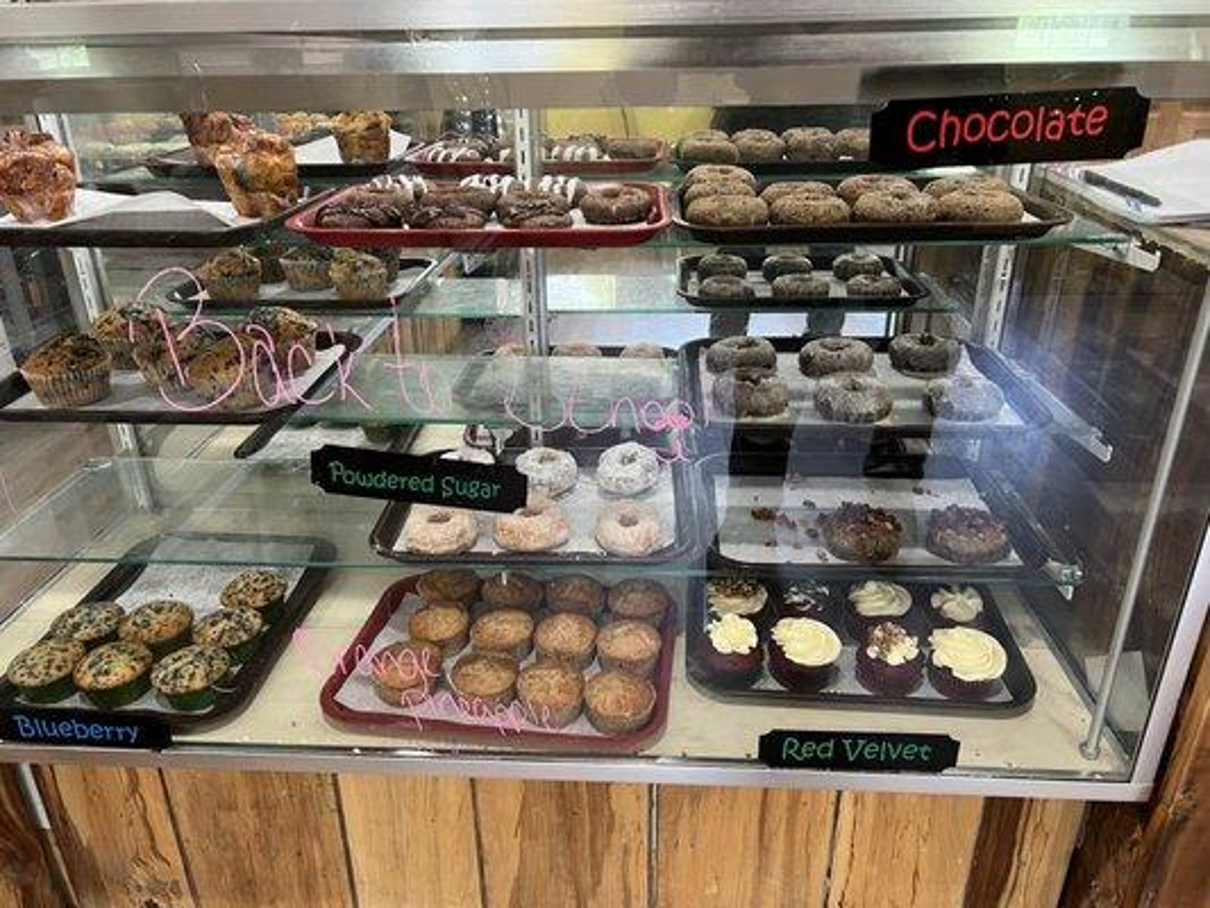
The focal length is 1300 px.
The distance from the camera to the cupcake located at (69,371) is 1.30 meters.
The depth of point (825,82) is 1.01 meters.
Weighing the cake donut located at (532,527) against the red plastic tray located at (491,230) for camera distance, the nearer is the red plastic tray.
